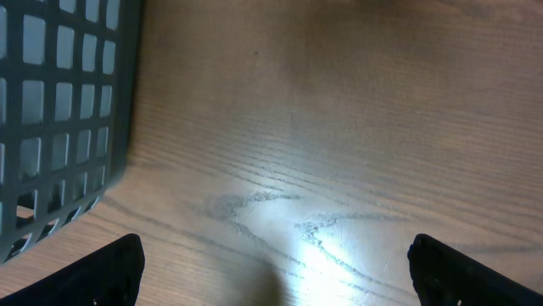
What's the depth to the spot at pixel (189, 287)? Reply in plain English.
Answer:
Depth: 12.5 in.
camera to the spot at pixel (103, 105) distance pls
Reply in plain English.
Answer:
It's 9.1 in away.
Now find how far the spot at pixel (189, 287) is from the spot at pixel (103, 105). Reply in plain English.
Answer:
About 8.6 in.
